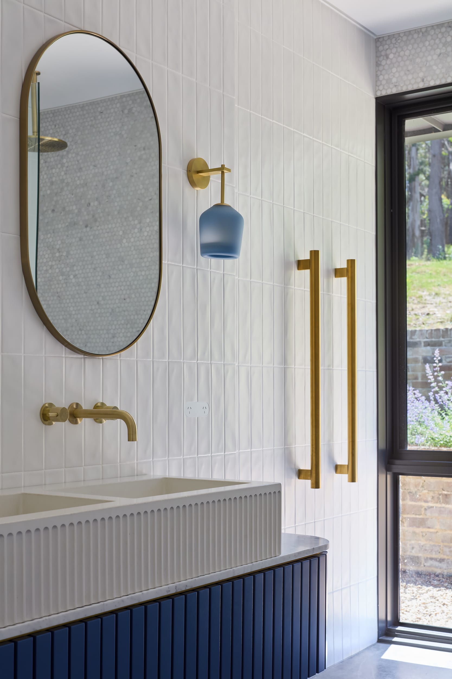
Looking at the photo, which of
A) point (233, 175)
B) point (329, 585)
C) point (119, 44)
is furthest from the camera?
point (329, 585)

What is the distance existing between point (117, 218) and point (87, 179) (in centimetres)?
13

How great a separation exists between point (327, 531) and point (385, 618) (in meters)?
0.68

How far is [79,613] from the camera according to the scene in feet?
3.94

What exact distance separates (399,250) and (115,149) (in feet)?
5.88

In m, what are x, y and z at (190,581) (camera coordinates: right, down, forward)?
(-0.07, 0.46, 1.43)

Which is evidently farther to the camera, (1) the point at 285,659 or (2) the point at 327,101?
(2) the point at 327,101

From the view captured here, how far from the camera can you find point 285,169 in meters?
2.66

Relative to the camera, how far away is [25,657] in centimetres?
110

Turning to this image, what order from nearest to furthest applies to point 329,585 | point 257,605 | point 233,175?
point 257,605
point 233,175
point 329,585

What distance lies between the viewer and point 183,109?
2.12m

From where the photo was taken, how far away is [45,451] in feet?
5.43

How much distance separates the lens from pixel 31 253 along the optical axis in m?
1.64

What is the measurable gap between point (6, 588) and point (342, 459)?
6.49ft

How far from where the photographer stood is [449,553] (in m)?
3.11

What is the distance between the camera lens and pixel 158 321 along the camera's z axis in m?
2.00

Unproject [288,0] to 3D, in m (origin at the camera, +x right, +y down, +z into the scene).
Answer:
(0.23, -1.22, 2.71)

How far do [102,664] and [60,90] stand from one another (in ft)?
4.02

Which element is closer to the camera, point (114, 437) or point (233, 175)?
point (114, 437)

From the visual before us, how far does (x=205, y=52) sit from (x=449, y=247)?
1523 mm

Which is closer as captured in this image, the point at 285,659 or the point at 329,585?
the point at 285,659

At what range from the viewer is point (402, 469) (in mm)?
3215

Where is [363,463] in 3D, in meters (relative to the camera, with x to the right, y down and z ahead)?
(0.56, 0.51, 3.08)
